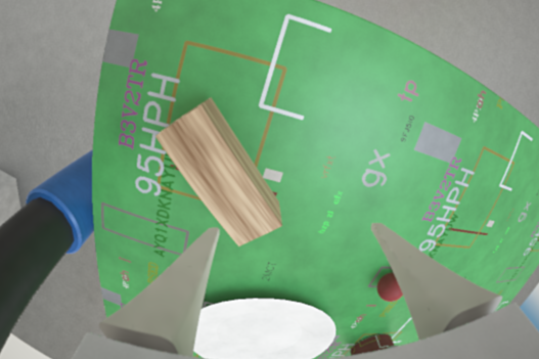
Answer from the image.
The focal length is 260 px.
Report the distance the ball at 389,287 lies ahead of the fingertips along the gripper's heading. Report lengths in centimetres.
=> Something like 8.7 cm.
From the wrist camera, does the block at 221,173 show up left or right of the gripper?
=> From what I can see, left.
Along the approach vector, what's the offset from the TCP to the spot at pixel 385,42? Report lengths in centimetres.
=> Still 10.4 cm.
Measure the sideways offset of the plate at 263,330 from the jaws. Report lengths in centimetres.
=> 1.9 cm left, roughly.
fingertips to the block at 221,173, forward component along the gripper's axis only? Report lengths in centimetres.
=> Roughly 6.4 cm.
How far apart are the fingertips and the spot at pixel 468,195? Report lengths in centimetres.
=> Something like 26.1 cm.
